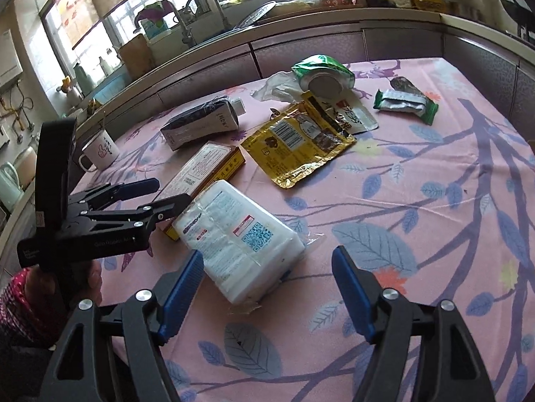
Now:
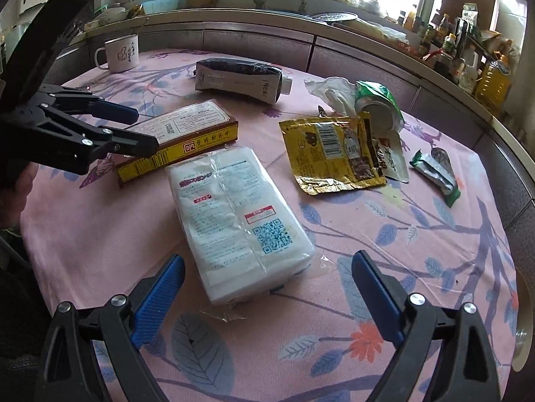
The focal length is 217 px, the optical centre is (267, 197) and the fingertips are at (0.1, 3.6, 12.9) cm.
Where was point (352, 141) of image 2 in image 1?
[308, 123]
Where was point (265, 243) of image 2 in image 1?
[254, 244]
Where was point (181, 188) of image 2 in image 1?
[185, 234]
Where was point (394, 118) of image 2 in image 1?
[339, 79]
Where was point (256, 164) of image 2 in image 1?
[230, 189]
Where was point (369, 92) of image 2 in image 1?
[305, 70]
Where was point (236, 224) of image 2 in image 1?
[229, 241]
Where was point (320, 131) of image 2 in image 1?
[276, 132]
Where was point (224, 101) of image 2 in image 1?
[210, 141]
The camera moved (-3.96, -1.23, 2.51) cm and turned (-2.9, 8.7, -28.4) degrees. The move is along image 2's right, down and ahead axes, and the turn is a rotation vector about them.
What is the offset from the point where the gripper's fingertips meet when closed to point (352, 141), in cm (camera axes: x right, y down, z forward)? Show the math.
Same point in image 1: (308, 123)
Lens distortion: too large to triangulate
Depth by eye ≈ 20.7 cm
Right of the camera ≈ 8.8 cm
Down from the camera ≈ -5.7 cm
Offset = (right, down, depth) - fingertips = (8.8, -5.7, 20.7) - (0.1, 3.6, 12.9) = (8.7, -9.3, 7.8) cm
Would the fingertips close on that exact spot? no
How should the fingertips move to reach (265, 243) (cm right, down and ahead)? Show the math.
Same point in image 1: (254, 244)
Lens distortion: small
With the camera's turn undone = (254, 244) rotated by (2.9, -8.7, 28.4) degrees = (203, 214)
Shift in x = 203 - 265 = -62 px
Pixels from centre = 203 - 267 = -64 px
Depth = (focal length * move right - pixels from centre * move ahead) / shift = (217 * (-3.96) - (-64) * 2.51) / (-62) = (-859.32 - (-160.64)) / (-62) = -698.68 / (-62) = 11.3 cm
Right of the camera = (x - centre x) * depth / focal length = (265 - 267) * 11.3 / 217 = -0.1 cm
Down from the camera = (y - centre y) * depth / focal length = (243 - 197) * 11.3 / 217 = 2.4 cm
Offset = (right, down, depth) - fingertips = (-0.1, 2.4, 11.3) - (0.1, 3.6, 12.9) = (-0.2, -1.2, -1.6) cm
Would the fingertips close on that exact spot? maybe
